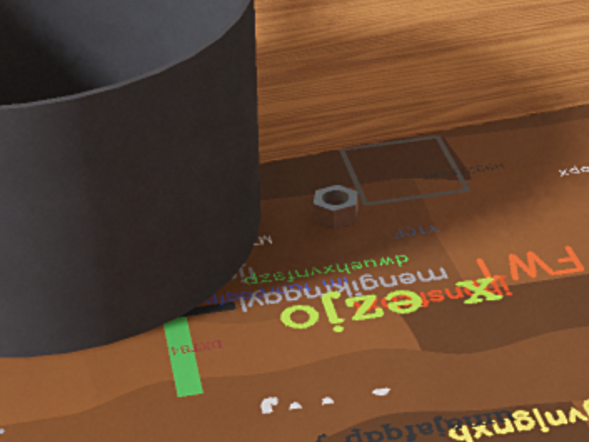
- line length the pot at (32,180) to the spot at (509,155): 26cm
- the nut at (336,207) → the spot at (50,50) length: 18cm
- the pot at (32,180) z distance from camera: 53cm
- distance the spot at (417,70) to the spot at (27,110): 31cm
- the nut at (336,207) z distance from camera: 64cm
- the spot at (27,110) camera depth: 51cm
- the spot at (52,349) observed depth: 57cm
